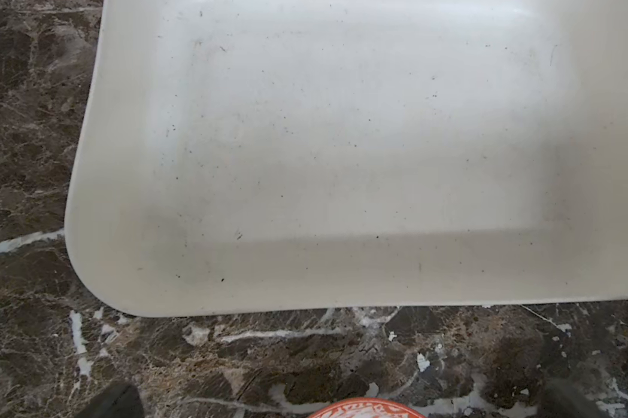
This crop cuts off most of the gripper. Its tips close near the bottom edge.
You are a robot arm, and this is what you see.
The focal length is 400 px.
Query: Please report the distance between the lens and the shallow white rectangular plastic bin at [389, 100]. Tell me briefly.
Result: 0.326 m or so.
